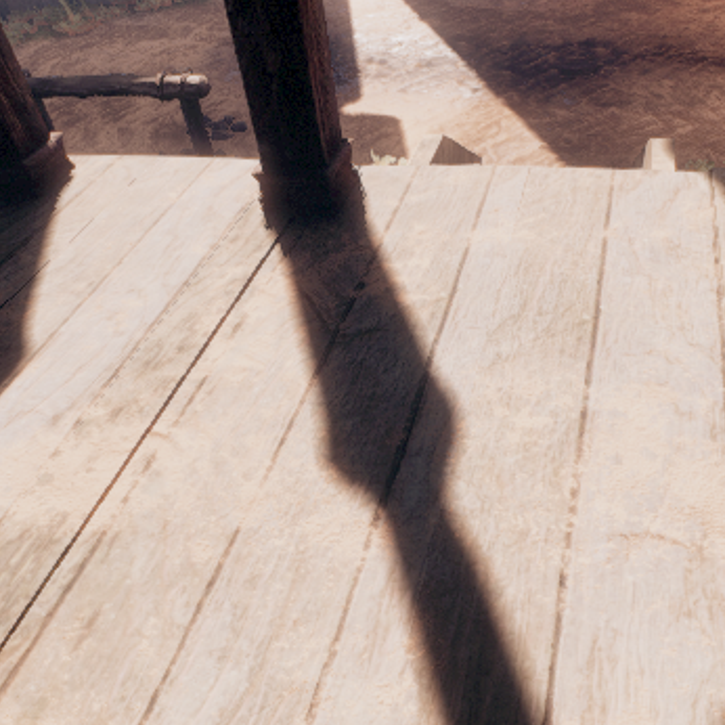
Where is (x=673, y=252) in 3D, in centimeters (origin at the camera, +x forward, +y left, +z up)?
(253, -116, 41)

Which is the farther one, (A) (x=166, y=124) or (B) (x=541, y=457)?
(A) (x=166, y=124)

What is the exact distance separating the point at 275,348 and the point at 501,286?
0.87m

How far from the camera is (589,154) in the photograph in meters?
5.20

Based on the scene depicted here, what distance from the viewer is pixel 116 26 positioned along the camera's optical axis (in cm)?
944

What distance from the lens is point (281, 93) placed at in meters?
2.74

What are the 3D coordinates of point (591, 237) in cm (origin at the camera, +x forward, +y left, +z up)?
(266, -90, 49)

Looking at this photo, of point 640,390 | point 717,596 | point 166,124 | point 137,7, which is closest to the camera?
point 717,596

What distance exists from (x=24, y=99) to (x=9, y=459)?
2.15 m

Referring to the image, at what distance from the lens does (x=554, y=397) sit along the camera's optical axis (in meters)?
2.06

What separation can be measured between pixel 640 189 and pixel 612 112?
322cm

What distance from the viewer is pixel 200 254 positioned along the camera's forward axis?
9.57ft

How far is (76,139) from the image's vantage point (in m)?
6.59

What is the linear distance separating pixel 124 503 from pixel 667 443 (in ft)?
5.16

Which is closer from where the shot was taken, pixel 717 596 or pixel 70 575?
pixel 717 596

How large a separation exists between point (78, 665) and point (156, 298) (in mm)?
1493

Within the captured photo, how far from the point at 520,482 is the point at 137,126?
6113mm

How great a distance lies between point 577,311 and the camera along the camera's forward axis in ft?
7.70

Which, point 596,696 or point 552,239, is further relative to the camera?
point 552,239

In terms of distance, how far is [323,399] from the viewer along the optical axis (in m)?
2.18

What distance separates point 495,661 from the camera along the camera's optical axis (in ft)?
4.92

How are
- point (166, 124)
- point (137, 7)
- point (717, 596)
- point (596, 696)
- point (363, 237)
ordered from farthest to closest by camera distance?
point (137, 7), point (166, 124), point (363, 237), point (717, 596), point (596, 696)

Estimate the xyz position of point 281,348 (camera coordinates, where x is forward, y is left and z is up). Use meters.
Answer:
(2.40, 0.29, 0.05)
